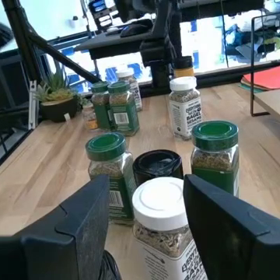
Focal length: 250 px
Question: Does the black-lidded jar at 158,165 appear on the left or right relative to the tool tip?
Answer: Easy: right.

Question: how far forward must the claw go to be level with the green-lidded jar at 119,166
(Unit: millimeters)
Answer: Estimated 143 mm.

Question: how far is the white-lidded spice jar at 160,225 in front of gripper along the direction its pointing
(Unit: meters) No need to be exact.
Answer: Still 0.04 m.

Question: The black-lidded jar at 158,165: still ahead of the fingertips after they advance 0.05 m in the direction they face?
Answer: Yep

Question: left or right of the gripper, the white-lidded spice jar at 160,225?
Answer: Right.

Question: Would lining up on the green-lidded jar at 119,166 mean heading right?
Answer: Nope

